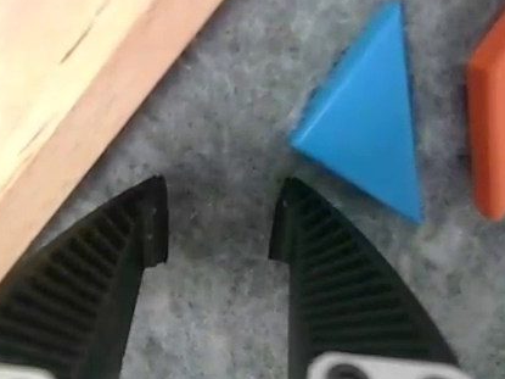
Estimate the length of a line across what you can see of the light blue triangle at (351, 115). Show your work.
Actual size ≈ 2.2 cm
Edge pixels: (298, 121), (410, 110)
Size in pixels = √((410 − 298)² + (121 − 110)²) = 113 px
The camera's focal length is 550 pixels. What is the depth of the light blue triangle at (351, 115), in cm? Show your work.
Depth = focal length × actual size ÷ size in pixels = 550 × 2.2 ÷ 113 = 10.7 cm
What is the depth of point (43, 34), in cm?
10.7
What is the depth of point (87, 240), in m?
0.098
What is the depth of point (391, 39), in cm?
10.5
